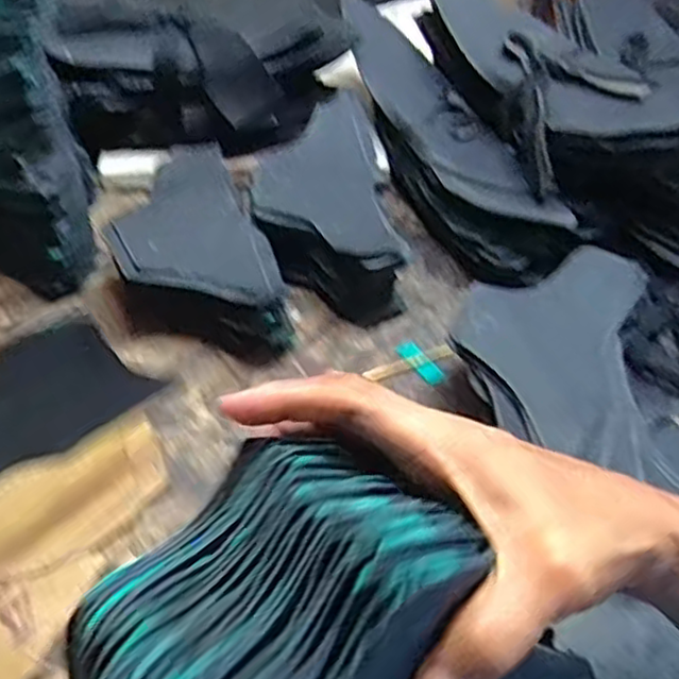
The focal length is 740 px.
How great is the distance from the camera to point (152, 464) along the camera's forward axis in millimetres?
418

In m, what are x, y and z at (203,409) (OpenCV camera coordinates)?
(-0.081, 0.040, 0.448)

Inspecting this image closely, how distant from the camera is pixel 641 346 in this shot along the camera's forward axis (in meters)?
0.486

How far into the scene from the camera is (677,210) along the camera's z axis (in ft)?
1.678

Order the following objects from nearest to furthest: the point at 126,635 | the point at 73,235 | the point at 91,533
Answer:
the point at 126,635
the point at 91,533
the point at 73,235

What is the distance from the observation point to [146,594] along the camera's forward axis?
0.782ft

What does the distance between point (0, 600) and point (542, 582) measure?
273 mm

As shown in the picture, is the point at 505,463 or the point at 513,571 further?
the point at 505,463

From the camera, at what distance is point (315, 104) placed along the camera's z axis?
53.6cm

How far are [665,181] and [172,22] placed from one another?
362 mm

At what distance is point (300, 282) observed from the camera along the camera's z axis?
1.655 ft

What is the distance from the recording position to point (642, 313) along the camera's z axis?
503mm

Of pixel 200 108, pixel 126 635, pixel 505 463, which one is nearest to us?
pixel 126 635

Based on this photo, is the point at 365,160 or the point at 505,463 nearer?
the point at 505,463

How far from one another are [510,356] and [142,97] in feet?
1.062

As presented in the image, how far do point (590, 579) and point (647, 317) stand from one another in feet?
1.033

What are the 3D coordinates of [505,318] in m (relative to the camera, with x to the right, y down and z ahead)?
(0.095, -0.013, 0.422)

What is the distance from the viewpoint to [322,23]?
49.3 centimetres

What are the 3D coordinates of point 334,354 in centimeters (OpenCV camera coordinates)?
(-0.3, 0.8, 48.0)

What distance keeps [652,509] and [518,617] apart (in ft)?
0.268

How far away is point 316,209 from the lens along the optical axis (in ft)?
1.542

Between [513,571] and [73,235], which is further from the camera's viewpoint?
[73,235]

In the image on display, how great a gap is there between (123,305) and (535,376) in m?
0.272
